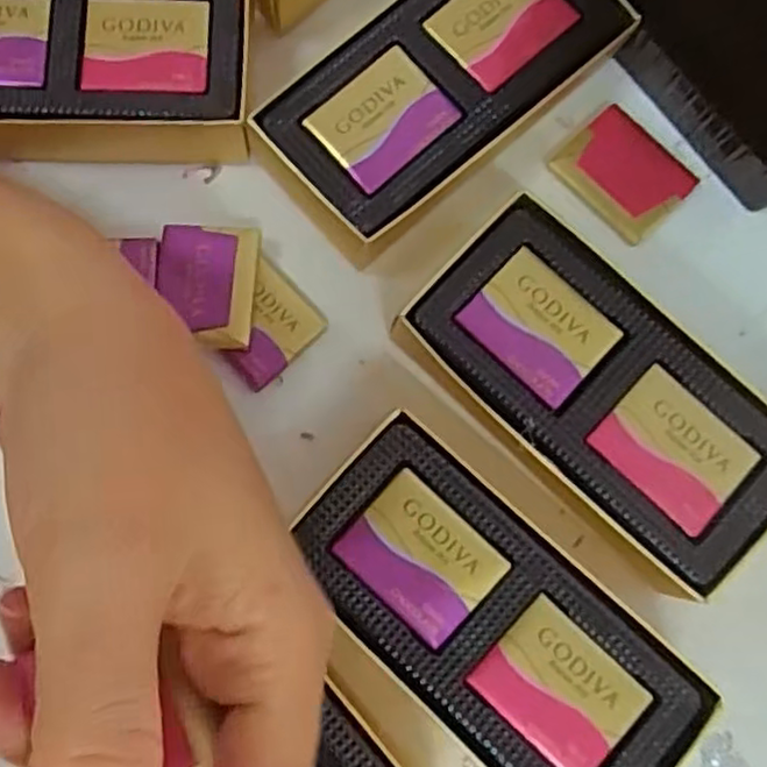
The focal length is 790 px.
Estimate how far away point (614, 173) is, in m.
0.261
